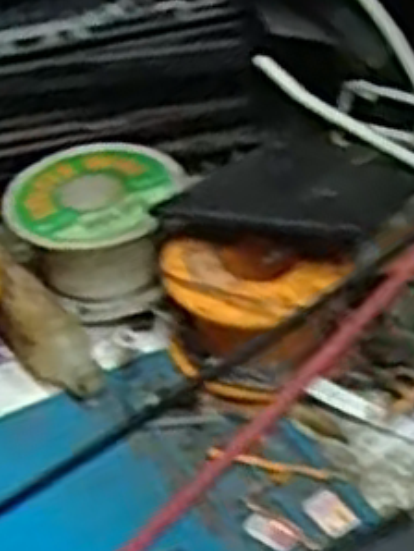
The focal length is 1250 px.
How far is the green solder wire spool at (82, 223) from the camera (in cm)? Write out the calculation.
Endpoints: (6, 187), (184, 187)
True size ≈ 5.5 cm
Apparent size = 184 - 6 = 178 px
Distance = focal length * true size / apparent size = 1250 * 5.5 / 178 = 38.6 cm
